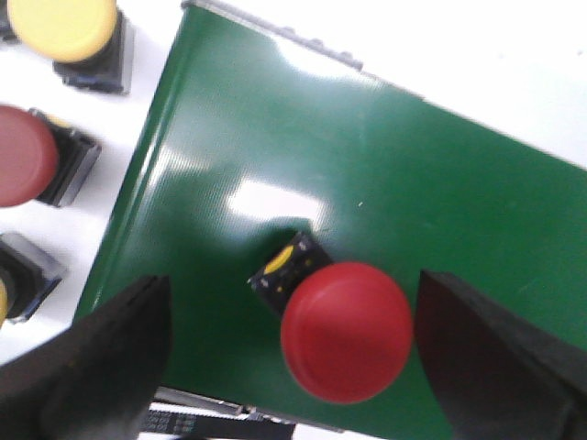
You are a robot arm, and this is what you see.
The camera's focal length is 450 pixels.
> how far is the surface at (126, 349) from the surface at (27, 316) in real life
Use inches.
~6.8 inches
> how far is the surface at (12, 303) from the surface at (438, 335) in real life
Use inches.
~7.6 inches
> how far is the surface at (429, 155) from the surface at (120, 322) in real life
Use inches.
~6.3 inches
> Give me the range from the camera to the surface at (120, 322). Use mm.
~87 millimeters
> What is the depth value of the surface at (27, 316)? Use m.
~0.225 meters
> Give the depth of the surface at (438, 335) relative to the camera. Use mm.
~106 millimeters
